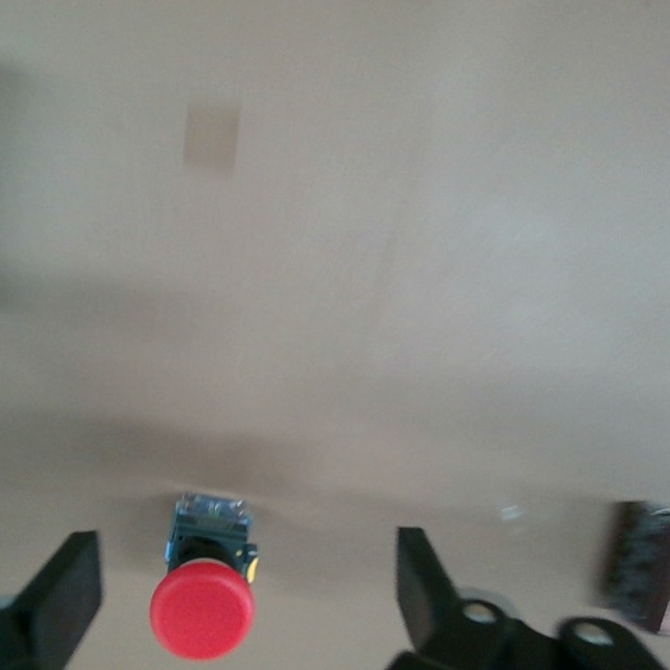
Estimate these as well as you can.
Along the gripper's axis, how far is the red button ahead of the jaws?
1.5 inches.
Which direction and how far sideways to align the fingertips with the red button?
Left: 0.9 inches.
